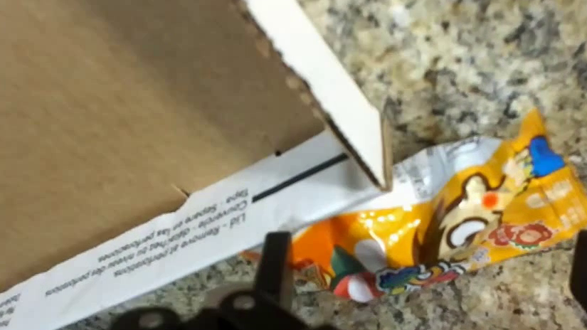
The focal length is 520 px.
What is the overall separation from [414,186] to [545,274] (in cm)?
7.5

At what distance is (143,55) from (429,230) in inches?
4.30

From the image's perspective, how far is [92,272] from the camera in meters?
0.21

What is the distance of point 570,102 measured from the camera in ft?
0.53

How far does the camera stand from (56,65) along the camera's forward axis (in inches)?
6.82

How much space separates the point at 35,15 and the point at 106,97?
0.100 ft

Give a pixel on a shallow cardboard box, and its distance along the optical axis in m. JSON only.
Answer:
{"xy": [57, 119], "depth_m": 0.188}

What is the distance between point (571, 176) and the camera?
0.18 meters

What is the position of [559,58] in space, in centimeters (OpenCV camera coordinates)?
(8.0, -3.2, 15.3)

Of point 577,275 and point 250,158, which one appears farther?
point 250,158

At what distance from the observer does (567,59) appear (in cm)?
15.3

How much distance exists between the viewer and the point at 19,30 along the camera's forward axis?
167 mm

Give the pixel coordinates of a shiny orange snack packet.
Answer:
(463, 220)

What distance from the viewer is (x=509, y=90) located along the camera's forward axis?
0.533 feet

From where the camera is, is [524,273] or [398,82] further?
[524,273]

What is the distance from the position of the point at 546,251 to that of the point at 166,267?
5.94 inches

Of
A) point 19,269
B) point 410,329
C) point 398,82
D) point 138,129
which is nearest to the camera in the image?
point 398,82

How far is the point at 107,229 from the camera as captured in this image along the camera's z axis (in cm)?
22.4

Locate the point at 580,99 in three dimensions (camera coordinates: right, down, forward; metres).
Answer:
(0.092, -0.021, 0.161)
